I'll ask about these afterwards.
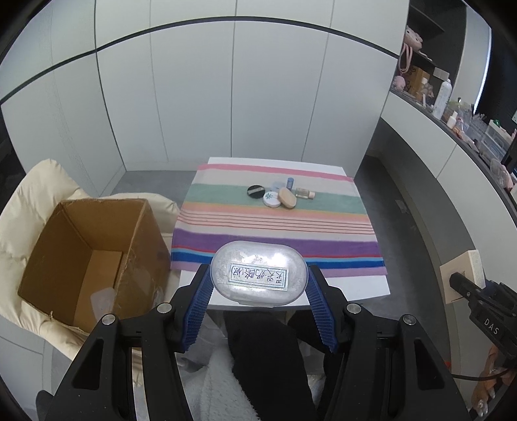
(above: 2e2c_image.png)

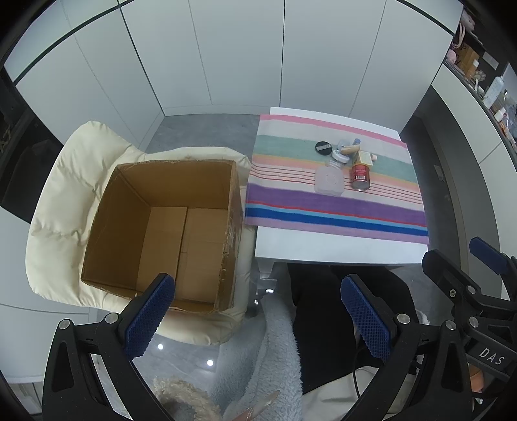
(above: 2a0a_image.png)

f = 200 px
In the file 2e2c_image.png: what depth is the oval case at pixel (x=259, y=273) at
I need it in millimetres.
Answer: 111 mm.
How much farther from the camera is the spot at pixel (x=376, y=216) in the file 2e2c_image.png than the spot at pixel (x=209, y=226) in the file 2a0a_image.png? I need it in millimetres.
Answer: 713 mm.
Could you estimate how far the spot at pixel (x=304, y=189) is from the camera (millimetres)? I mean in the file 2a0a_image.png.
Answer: 533 mm.
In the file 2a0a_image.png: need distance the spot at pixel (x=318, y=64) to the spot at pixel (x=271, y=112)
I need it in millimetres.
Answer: 553 mm.
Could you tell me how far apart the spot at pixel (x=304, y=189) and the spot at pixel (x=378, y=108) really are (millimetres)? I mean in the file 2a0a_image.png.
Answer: 990 mm.
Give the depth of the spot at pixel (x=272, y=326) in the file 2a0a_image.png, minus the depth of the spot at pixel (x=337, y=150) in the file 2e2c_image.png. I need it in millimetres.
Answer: -865 mm.
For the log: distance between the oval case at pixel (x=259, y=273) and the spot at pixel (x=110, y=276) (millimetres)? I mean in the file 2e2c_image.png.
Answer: 540 mm.
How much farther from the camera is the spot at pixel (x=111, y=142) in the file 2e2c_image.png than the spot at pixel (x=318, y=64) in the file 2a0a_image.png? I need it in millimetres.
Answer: 317 mm.
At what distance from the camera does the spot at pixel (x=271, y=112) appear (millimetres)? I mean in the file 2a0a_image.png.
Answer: 653 mm.
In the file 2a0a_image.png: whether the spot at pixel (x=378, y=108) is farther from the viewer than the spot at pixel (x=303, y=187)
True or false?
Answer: True.
